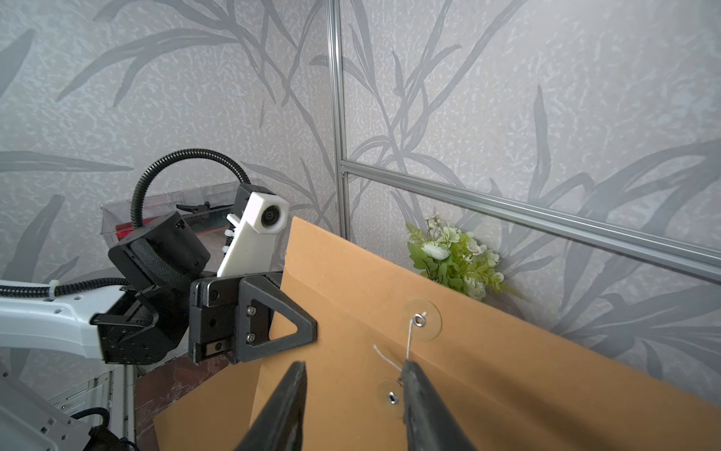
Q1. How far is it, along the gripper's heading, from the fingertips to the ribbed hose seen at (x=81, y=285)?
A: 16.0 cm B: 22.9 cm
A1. A: 16.0 cm

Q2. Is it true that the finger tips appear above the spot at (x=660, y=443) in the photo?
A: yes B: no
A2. A: yes

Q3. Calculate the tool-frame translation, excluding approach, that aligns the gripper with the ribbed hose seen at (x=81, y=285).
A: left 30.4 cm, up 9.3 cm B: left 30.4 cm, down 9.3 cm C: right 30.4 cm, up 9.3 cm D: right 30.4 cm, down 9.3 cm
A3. B: left 30.4 cm, down 9.3 cm

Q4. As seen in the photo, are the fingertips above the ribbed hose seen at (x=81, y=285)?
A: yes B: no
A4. B: no

